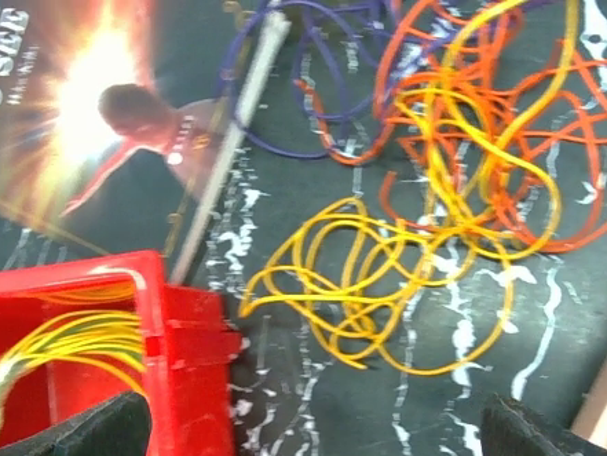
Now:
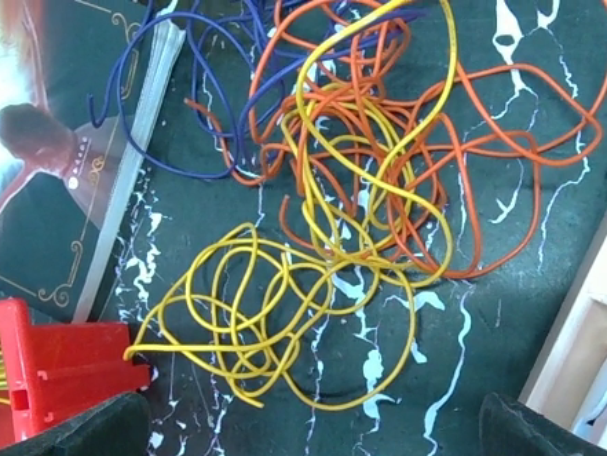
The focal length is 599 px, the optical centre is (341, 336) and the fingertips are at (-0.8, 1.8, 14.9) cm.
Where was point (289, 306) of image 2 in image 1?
[386, 277]
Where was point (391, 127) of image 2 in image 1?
[489, 114]
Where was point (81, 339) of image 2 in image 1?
[188, 301]
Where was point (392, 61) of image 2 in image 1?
[495, 53]
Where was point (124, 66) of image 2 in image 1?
[235, 51]
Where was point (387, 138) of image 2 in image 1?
[484, 124]
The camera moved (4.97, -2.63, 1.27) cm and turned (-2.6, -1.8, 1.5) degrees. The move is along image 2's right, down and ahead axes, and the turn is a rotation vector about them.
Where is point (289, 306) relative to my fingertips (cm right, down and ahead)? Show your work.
Match in image 1: (386, 277)
Lens distortion: small
With the camera's turn undone = (386, 277) rotated by (2.6, 1.8, -1.5) degrees = (403, 248)
Shift in x = 403 - 289 = 114 px
Pixels from centre = 403 - 341 = 62 px
Depth = (focal length × move right - pixels from centre × move ahead) / shift = (599 × 4.97 - 62 × 1.27) / 114 = (2977.03 - 78.74) / 114 = 2898.29 / 114 = 25.4 cm
Right of the camera = (x - centre x) × depth / focal length = (289 - 341) × 25.4 / 599 = -2.2 cm
Down from the camera = (y - centre y) × depth / focal length = (306 - 336) × 25.4 / 599 = -1.3 cm
From the fingertips = (right, down, depth) - fingertips = (-2.2, -1.3, 25.4) - (-0.8, 1.8, 14.9) = (-1.4, -3.1, 10.5) cm
Between the fingers? no
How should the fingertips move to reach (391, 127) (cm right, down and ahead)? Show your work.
Match in image 1: (489, 114)
Lens distortion: small
With the camera's turn undone = (489, 114) rotated by (2.6, 1.8, -1.5) degrees = (506, 76)
Shift in x = 506 - 391 = 115 px
Pixels from centre = 506 - 341 = 165 px
Depth = (focal length × move right - pixels from centre × move ahead) / shift = (599 × 4.97 - 165 × 1.27) / 115 = (2977.03 - 209.55) / 115 = 2767.48 / 115 = 24.1 cm
Right of the camera = (x - centre x) × depth / focal length = (391 - 341) × 24.1 / 599 = 2.0 cm
Down from the camera = (y - centre y) × depth / focal length = (127 - 336) × 24.1 / 599 = -8.4 cm
From the fingertips = (right, down, depth) - fingertips = (2.0, -8.4, 24.1) - (-0.8, 1.8, 14.9) = (2.8, -10.2, 9.2) cm
Between the fingers? no
